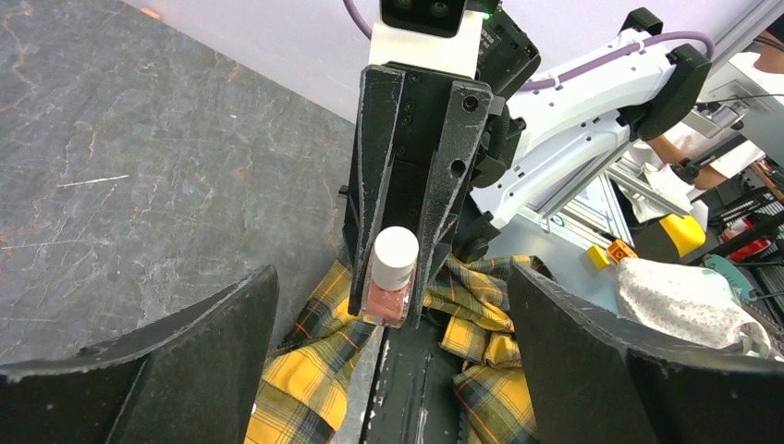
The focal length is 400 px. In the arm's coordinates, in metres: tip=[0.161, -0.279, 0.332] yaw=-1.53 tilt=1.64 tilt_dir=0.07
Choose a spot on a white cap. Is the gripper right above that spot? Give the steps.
White cap: pixel (396, 247)
Going straight down, the gripper lands at: (393, 272)
Error right in the image ≈ -0.005 m
Error up in the image ≈ 0.002 m
Image right, in the arm's axes = (cos(yaw), sin(yaw)) = (cos(-1.53), sin(-1.53)) = (0.041, -0.999)
Image up, in the arm's axes = (-sin(yaw), cos(yaw)) = (0.999, 0.041)
Move = error right × image right + error up × image up = -0.005 × (0.041, -0.999) + 0.002 × (0.999, 0.041) = (0.002, 0.005) m
Target = tip + move = (0.161, -0.279) + (0.002, 0.005) = (0.163, -0.274) m
Distance to move = √(0.002² + 0.005²) = 0.005 m
Lined up (within 0.02 m)? 0.005 < 0.02, so yes
